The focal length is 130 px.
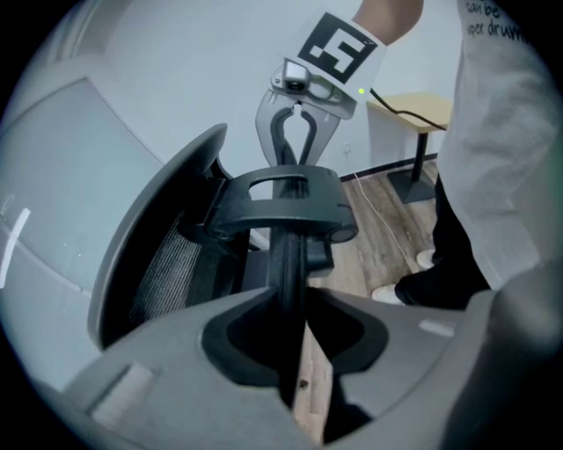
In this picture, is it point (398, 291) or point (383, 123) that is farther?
point (383, 123)

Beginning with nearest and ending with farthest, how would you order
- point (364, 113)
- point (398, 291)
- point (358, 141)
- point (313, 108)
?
point (313, 108)
point (398, 291)
point (364, 113)
point (358, 141)

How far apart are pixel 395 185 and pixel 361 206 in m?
0.433

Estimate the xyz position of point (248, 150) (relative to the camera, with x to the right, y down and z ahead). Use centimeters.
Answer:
(-31.7, -64.8, 106.4)

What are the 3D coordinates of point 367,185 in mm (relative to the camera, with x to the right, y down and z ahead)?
(878, -415, 1248)

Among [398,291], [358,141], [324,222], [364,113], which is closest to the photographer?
[324,222]

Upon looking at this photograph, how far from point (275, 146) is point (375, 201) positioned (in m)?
1.292

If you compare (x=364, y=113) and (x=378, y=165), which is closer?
(x=364, y=113)

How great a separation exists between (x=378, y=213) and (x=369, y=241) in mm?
296

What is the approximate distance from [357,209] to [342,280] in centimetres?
66.7

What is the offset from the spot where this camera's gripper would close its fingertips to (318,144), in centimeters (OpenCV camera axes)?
(3.7, -16.0, 5.0)

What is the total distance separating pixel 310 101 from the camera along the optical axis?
0.121 m

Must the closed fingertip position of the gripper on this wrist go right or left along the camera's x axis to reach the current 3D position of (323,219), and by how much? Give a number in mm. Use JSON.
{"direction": "right", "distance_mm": 24}

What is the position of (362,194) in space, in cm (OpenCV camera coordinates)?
(79.0, -29.7, 121.2)

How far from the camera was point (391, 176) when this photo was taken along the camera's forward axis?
3.736 feet

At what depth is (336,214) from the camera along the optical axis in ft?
0.357

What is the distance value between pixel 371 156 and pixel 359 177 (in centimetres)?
26.2

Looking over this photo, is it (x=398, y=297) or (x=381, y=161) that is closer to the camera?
(x=398, y=297)

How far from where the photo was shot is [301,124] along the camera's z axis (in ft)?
2.981

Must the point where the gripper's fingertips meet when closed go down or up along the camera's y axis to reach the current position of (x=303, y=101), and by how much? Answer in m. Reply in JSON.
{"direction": "up", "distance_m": 0.198}

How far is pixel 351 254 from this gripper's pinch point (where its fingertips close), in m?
1.030

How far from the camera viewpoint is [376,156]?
3.669ft

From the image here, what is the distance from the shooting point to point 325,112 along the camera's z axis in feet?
0.423

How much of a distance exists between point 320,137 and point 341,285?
1.001m

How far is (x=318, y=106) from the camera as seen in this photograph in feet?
0.403

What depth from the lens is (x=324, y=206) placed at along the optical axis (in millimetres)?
112

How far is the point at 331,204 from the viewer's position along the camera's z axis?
0.113 meters
